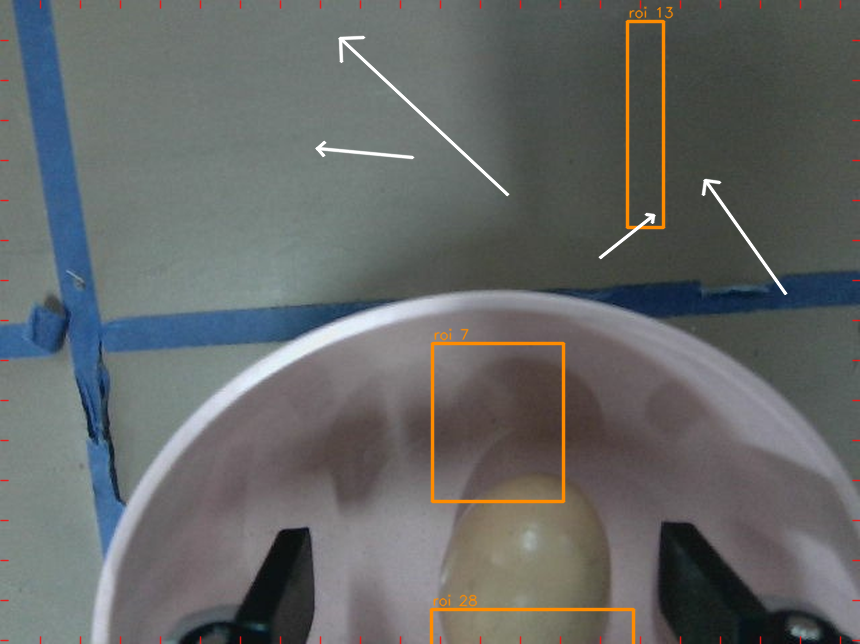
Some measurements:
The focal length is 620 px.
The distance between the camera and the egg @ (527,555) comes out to 15 centimetres.
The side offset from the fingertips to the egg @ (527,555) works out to 1 centimetre right.
